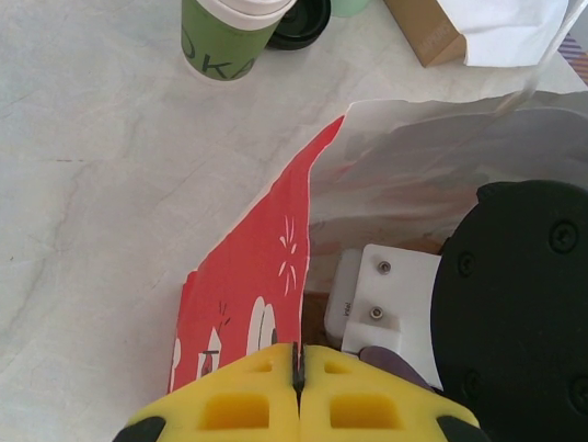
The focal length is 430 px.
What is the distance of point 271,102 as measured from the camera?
0.394 metres

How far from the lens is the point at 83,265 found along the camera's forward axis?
1.004ft

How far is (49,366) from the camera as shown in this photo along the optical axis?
284 millimetres

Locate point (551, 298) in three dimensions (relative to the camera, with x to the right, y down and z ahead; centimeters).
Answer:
(5.0, 1.5, 8.4)

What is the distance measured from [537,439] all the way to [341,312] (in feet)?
0.307

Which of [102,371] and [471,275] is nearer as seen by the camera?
[471,275]

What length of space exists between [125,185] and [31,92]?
0.331 feet

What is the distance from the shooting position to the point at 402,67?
1.523 ft

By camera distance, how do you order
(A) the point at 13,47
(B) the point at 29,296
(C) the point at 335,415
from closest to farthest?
(C) the point at 335,415
(B) the point at 29,296
(A) the point at 13,47

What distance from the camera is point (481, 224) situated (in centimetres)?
10.5

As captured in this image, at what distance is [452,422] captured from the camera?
0.062 m

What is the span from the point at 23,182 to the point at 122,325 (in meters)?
0.124

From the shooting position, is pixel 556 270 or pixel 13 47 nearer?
pixel 556 270

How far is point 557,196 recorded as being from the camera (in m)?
0.086

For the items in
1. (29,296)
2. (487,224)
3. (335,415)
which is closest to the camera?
(335,415)

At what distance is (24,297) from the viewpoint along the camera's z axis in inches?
11.37

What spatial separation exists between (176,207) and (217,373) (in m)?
0.276

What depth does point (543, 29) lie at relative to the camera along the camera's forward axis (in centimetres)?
47.6

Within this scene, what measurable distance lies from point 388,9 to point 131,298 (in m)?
0.409

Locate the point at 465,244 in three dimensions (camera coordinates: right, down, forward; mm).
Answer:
(44, 6, 109)

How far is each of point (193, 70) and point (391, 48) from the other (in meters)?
0.223

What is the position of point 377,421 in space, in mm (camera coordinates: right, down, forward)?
(14, 34, 73)

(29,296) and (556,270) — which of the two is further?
(29,296)
